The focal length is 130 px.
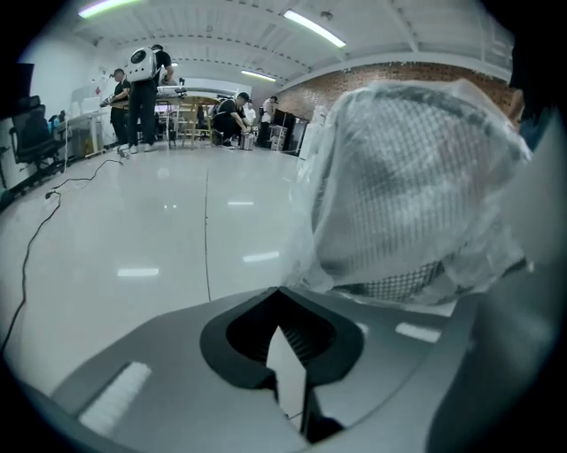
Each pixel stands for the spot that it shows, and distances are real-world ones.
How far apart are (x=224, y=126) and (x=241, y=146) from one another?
46.9 centimetres

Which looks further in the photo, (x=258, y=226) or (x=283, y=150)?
(x=283, y=150)

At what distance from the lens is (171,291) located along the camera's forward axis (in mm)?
176

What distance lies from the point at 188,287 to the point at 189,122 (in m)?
5.542

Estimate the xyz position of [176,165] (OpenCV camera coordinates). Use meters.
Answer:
(-0.746, -0.438, 0.788)

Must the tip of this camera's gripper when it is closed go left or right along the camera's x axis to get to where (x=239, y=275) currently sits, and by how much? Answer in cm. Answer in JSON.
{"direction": "left", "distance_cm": 8.3}

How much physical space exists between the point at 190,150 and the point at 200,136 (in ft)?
9.339

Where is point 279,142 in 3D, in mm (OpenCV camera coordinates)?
(10, -2469, 3653)

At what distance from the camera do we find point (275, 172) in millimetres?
1047

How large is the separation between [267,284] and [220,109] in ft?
9.205

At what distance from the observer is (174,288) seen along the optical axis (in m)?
0.182

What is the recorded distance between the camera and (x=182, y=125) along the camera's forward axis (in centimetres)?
334.0

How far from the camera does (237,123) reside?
6.505 ft

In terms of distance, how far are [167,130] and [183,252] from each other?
15.363 ft

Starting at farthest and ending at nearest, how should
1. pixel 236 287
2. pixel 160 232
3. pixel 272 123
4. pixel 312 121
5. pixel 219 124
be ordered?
pixel 272 123, pixel 312 121, pixel 219 124, pixel 160 232, pixel 236 287

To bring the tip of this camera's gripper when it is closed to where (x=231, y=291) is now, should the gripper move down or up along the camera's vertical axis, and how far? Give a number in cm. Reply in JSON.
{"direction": "down", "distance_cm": 6.2}

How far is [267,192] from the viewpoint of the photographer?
63.3 cm

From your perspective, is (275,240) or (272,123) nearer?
(275,240)

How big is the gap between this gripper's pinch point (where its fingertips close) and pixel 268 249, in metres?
0.210

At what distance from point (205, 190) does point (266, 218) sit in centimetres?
31.1

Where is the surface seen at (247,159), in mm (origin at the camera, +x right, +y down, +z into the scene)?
(-342, -710, 1350)

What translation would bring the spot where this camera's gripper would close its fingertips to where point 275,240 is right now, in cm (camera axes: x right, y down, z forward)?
(-1.9, -1.3, 24.1)

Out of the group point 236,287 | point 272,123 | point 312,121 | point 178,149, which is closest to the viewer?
point 236,287

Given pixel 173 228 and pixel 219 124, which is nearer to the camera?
pixel 173 228

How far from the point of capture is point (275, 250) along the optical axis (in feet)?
1.048

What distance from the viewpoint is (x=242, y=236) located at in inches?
13.18

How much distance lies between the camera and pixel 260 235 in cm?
35.4
